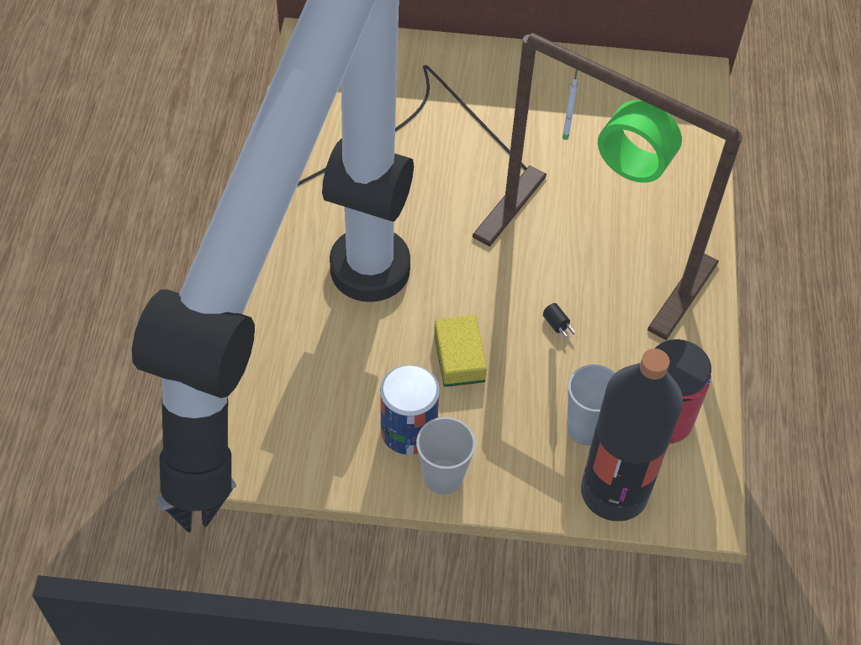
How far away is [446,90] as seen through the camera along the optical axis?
6.780ft

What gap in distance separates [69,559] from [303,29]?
4.647ft

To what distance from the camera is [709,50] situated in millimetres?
2115

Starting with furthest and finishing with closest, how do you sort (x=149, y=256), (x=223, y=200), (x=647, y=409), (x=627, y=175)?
(x=149, y=256), (x=627, y=175), (x=647, y=409), (x=223, y=200)

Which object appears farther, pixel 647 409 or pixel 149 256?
pixel 149 256

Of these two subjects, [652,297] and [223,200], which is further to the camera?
[652,297]

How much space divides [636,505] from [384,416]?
0.332 metres

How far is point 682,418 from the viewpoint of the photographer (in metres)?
1.659

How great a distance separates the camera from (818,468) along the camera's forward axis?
2575 mm

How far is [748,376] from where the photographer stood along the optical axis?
2.691 meters

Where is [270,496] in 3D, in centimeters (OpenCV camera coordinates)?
(-20.3, 22.2, 166.0)

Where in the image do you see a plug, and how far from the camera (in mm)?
(557, 319), 1793 mm

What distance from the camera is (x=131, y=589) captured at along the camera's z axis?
1.190 m

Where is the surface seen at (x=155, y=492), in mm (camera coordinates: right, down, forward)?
(-528, 327, 2508)

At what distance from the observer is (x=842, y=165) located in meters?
3.023

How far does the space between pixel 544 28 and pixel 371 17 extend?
72.9 cm

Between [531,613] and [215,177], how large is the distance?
4.024 feet

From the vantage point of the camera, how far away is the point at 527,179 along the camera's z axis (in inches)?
76.85
